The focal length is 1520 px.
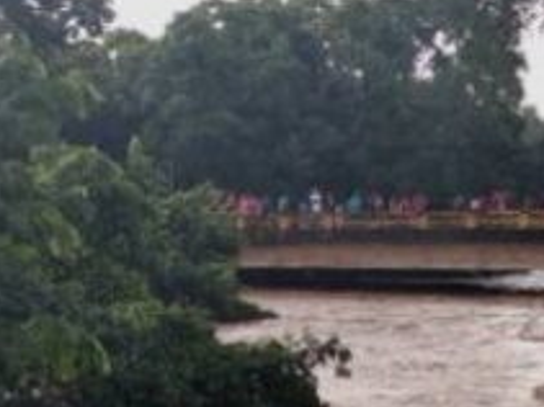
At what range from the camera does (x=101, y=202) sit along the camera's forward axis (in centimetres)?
1382

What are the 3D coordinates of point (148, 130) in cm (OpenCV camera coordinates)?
(-342, -203, 4265)

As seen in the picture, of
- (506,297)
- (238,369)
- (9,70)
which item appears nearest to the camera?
(9,70)

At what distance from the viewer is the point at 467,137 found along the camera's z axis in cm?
4388

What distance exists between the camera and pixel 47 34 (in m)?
33.5

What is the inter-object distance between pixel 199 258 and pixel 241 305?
1366mm

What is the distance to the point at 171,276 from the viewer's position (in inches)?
838

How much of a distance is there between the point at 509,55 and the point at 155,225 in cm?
848

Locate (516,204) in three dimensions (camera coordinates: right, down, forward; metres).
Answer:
(7.22, 0.04, 44.37)

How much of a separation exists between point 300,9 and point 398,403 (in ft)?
101

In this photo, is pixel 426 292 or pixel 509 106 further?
pixel 509 106

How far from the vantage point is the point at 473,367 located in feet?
56.0

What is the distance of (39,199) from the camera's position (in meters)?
5.01

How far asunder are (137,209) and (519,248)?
25.0 meters

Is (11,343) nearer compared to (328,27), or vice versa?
(11,343)

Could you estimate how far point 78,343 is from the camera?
15.9 ft

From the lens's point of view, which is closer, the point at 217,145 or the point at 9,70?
the point at 9,70

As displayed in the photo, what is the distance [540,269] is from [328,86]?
33.4ft

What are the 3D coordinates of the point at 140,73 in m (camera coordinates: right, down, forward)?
(-3.67, -3.65, 43.16)

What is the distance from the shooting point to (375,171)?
1726 inches

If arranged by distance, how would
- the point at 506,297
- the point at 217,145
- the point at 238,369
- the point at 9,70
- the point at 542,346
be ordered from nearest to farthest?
the point at 9,70 < the point at 238,369 < the point at 542,346 < the point at 506,297 < the point at 217,145

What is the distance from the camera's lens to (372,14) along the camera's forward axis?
44.3 metres

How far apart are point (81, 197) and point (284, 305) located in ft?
77.1
